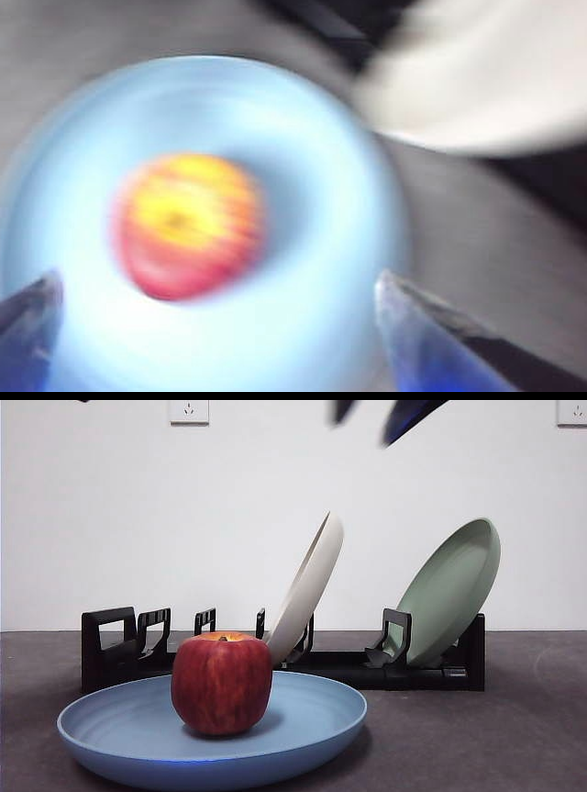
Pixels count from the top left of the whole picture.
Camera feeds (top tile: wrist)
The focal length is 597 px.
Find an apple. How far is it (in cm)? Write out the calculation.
Pixel: (187, 222)
Opposite edges: (115, 246), (260, 204)
Size in the image = √((260 − 115)² + (246 − 204)²) = 151 px
True size ≈ 6.5 cm
Depth = focal length × true size ÷ size in the image = 597 × 6.5 ÷ 151 = 25.7 cm
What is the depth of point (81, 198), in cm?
32.3
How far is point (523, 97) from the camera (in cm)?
20.3
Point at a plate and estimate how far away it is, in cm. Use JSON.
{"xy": [319, 297], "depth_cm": 29.7}
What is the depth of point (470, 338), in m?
0.081
